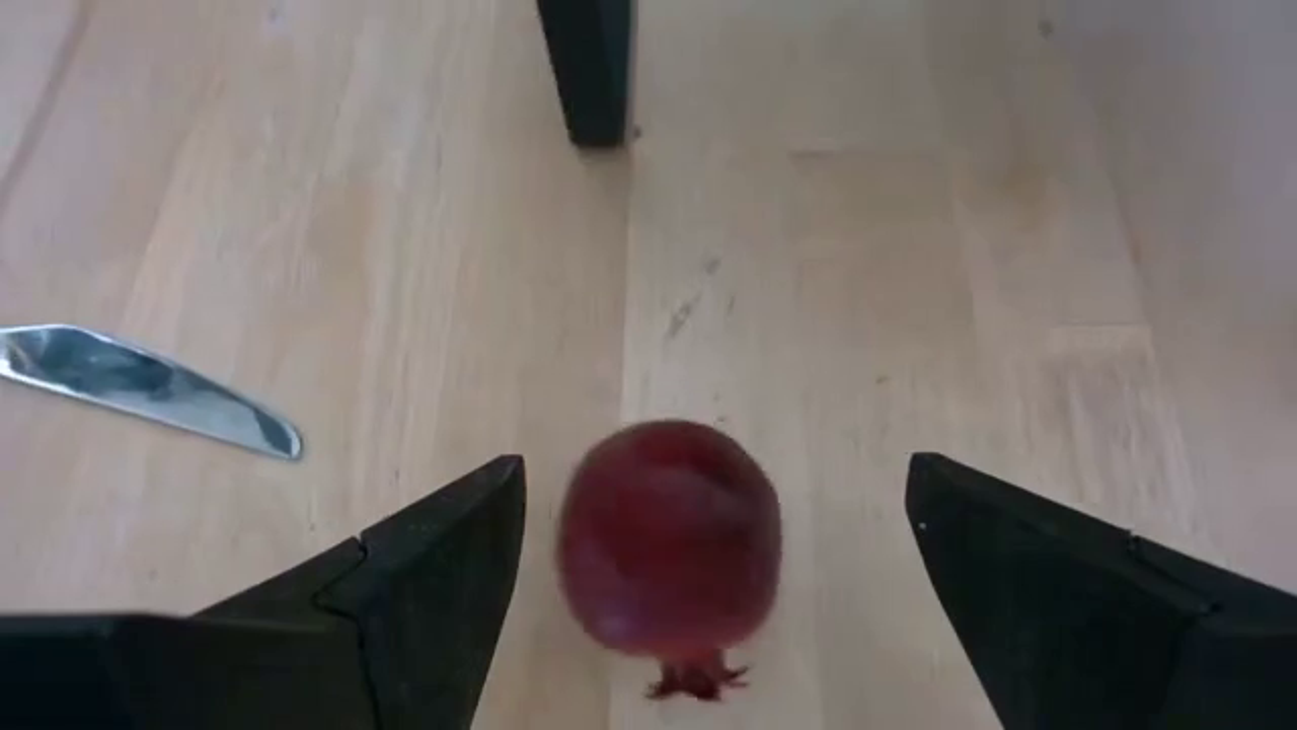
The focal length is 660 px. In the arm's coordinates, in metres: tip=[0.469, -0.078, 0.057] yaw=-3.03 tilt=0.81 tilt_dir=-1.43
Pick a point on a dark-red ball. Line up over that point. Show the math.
Dark-red ball: pixel (669, 542)
Going straight down, the gripper lands at: (711, 501)
Offset right in the image ~ -0.008 m
Offset up in the image ~ -0.008 m
Image right, in the arm's axes = (cos(yaw), sin(yaw)) = (cos(-3.03), sin(-3.03)) = (-0.994, -0.111)
Image up, in the arm's axes = (-sin(yaw), cos(yaw)) = (0.111, -0.994)
Move = offset right * image right + offset up * image up = -0.008 * (-0.994, -0.111) + (-0.008) * (0.111, -0.994) = (0.007, 0.009) m
Goal = tip + move = (0.469, -0.078) + (0.007, 0.009) = (0.476, -0.069) m
Length of the move = sqrt(0.007**2 + 0.009**2) = 0.011 m
Lined up before the move (within 0.02 m)? 0.011 < 0.02, so yes
